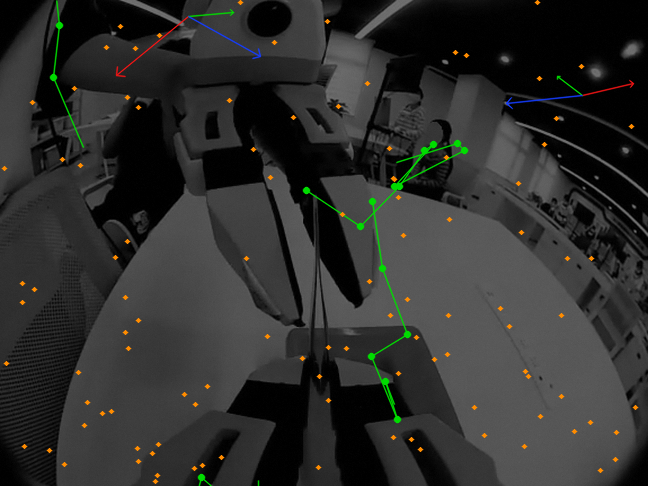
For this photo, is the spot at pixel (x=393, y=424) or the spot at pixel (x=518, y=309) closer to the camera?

The spot at pixel (x=393, y=424).

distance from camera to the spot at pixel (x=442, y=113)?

About 371.7cm.

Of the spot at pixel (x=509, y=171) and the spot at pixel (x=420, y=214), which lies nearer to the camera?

The spot at pixel (x=420, y=214).

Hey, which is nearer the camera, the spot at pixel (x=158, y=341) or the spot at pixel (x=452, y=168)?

The spot at pixel (x=158, y=341).

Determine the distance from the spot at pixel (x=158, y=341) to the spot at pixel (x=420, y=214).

About 64.4cm.

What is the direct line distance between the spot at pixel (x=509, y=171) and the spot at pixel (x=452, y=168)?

About 356.1cm.

